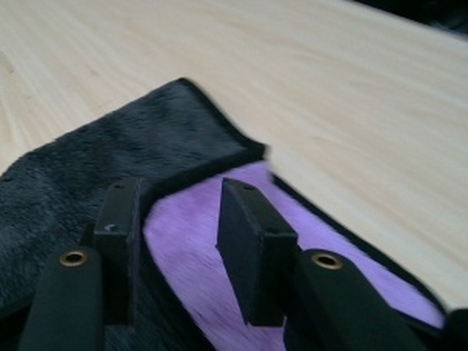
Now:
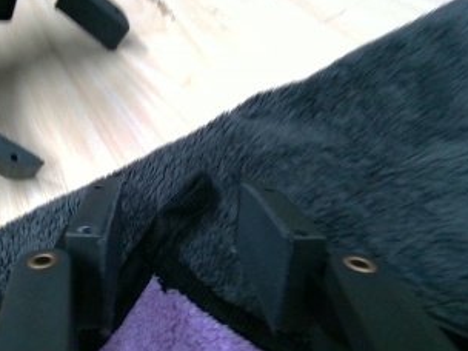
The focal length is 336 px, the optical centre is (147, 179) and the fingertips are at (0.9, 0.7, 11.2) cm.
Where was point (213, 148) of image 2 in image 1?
out of view
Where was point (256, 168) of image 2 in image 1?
out of view
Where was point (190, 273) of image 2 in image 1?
out of view
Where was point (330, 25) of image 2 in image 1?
[95, 112]
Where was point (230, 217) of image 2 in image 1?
out of view
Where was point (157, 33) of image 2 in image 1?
out of view
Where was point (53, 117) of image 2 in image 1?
out of view
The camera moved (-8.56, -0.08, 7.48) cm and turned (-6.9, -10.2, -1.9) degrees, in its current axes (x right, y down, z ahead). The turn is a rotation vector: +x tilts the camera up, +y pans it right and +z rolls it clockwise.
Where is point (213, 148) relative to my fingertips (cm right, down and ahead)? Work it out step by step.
In image 1: out of view, so can't triangulate
Estimated depth ≈ 12.6 cm
Right of the camera = (x - centre x) × depth / focal length = (213 - 147) × 12.6 / 336 = 2.5 cm
Down from the camera = (y - centre y) × depth / focal length = (148 - 179) × 12.6 / 336 = -1.2 cm
From the fingertips = (right, down, depth) - fingertips = (2.5, -1.2, 12.6) - (0.9, 0.7, 11.2) = (1.6, -1.9, 1.4) cm
Would closing now pinch that exact spot? no
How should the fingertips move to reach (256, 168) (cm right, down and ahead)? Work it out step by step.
In image 1: out of view, so can't triangulate
Estimated depth ≈ 10.3 cm
Right of the camera = (x - centre x) × depth / focal length = (256 - 147) × 10.3 / 336 = 3.3 cm
Down from the camera = (y - centre y) × depth / focal length = (168 - 179) × 10.3 / 336 = -0.3 cm
From the fingertips = (right, down, depth) - fingertips = (3.3, -0.3, 10.3) - (0.9, 0.7, 11.2) = (2.4, -1.0, -0.9) cm
Would closing now pinch that exact spot? maybe
